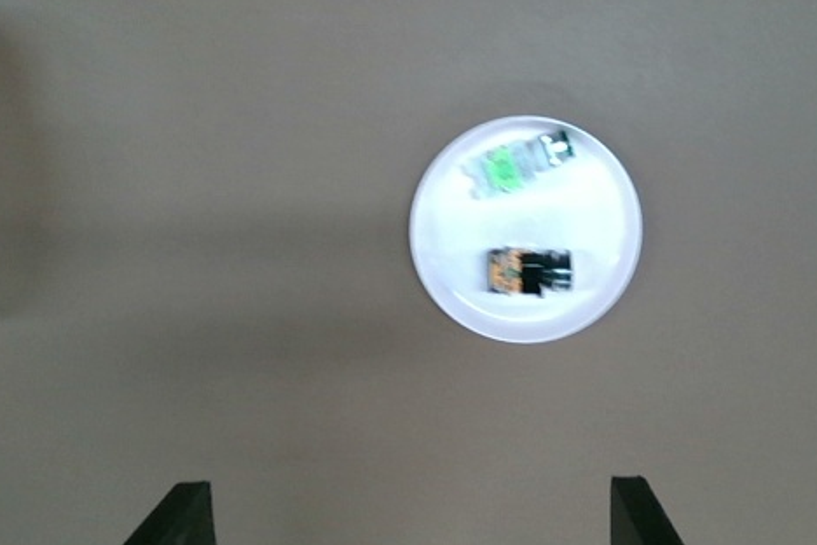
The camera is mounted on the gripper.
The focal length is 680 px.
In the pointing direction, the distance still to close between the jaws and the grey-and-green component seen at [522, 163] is 36.8 cm.
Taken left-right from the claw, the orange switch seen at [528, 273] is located 7.2 cm to the right.
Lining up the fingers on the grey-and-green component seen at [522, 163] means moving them 6.6 cm to the right and 8.1 cm up.
